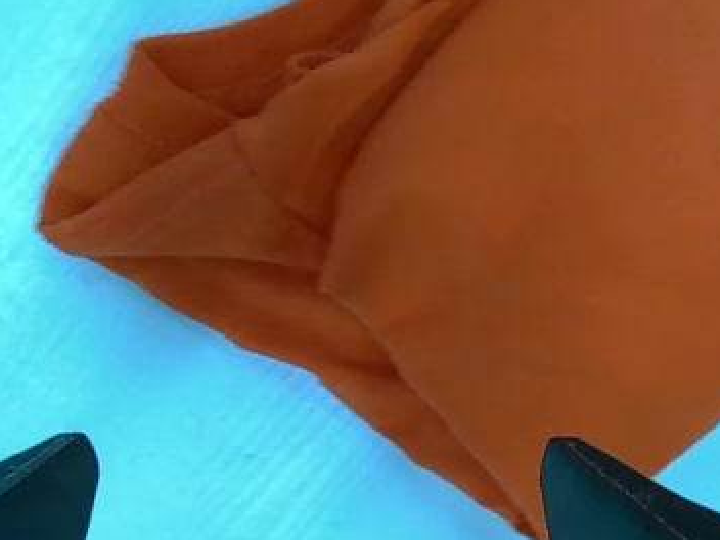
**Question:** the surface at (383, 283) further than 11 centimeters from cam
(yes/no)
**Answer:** Yes

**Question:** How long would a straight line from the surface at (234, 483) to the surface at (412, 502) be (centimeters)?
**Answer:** 6.4 centimeters

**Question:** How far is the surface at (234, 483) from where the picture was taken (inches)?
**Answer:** 10.6 inches

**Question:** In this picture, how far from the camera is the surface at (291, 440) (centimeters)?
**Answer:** 26.8 centimeters

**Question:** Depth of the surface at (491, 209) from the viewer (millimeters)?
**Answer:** 221 millimeters

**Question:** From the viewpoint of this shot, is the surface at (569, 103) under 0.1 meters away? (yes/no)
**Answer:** No

